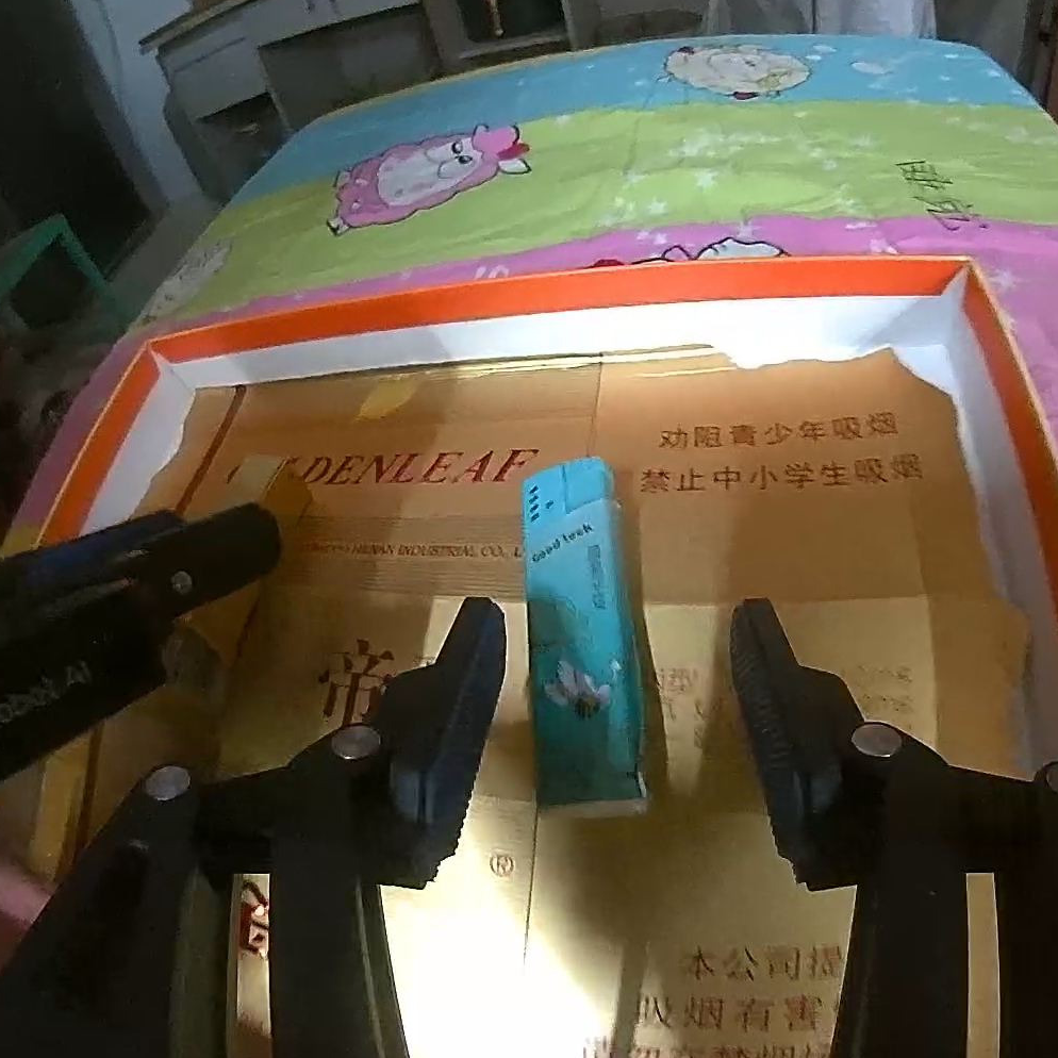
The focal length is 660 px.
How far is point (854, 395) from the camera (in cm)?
17.5
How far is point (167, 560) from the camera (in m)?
0.115
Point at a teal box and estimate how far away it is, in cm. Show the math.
Location: (582, 633)
Opposite edges: (528, 640), (640, 634)
Size in the image = sqrt((640 - 528)^2 + (640 - 634)^2) = 112 px
Physical size: about 2.4 cm
Distance from the camera = focal length * physical size / size in the image = 660 * 2.4 / 112 = 14.1 cm
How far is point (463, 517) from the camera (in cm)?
17.3
